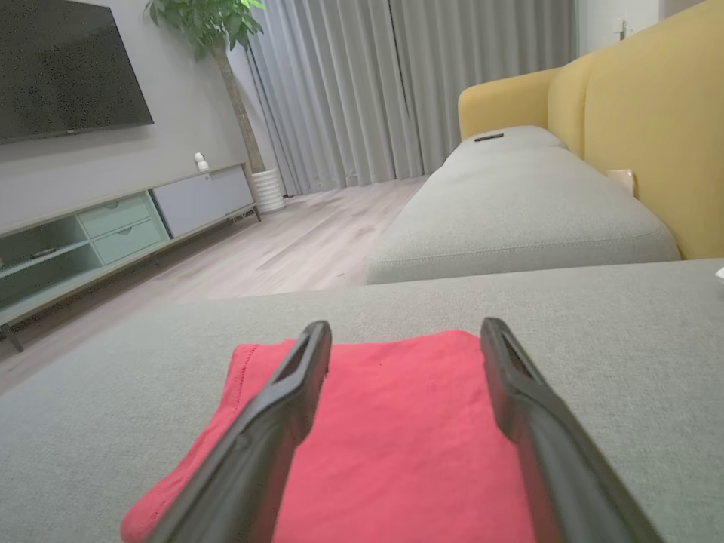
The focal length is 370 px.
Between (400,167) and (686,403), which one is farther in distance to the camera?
(400,167)

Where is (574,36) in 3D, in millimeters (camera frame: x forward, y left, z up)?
(3002, -1754, 1954)

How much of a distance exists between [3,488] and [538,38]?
3947 millimetres

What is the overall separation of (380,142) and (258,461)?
4.050 m

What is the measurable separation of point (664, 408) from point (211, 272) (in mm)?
2241

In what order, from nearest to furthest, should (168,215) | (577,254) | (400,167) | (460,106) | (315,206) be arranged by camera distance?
(577,254) < (168,215) < (460,106) < (315,206) < (400,167)

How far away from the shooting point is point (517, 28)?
312.0cm

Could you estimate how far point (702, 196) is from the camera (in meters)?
0.511

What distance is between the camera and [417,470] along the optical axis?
0.179 m

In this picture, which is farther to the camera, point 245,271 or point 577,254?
point 245,271

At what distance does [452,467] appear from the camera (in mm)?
174

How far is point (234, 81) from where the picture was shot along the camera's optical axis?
11.252 feet

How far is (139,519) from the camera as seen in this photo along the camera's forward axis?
186mm

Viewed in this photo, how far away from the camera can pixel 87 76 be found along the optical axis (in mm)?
2361

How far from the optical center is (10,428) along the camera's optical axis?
1.261 ft

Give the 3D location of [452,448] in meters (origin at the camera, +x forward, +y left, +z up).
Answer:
(0.181, -0.046, -0.091)

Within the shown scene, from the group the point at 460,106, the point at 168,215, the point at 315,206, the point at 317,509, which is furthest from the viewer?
the point at 315,206

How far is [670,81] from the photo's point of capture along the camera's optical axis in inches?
24.06

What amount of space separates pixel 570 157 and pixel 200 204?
2386 mm

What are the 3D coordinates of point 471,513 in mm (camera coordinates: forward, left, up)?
(155, -49, -110)

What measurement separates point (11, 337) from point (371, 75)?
3323 mm

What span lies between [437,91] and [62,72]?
2.747 meters

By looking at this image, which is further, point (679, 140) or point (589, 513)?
point (679, 140)
